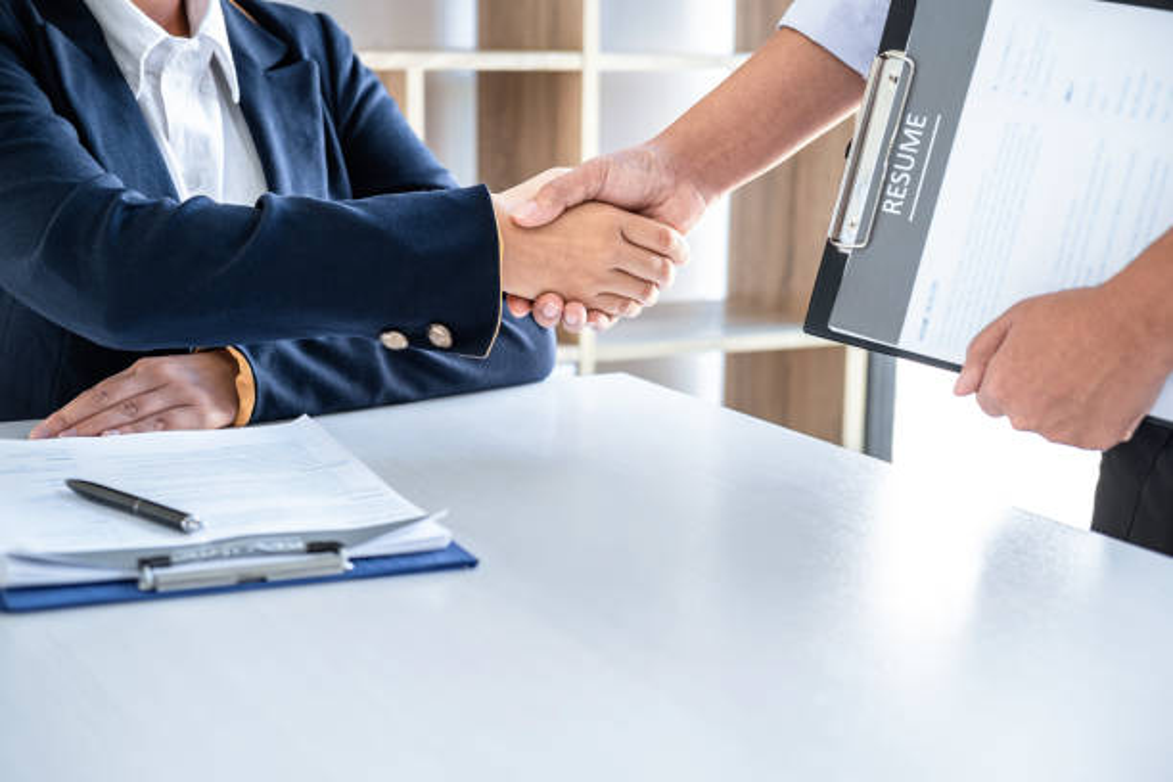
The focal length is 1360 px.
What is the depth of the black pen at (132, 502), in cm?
89.2
